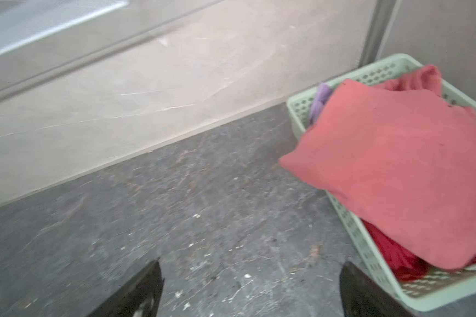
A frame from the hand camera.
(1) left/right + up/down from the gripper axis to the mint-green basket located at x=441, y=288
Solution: It's 204 mm right and 112 mm down.
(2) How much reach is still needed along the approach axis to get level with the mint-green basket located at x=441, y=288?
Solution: It's 57 mm.
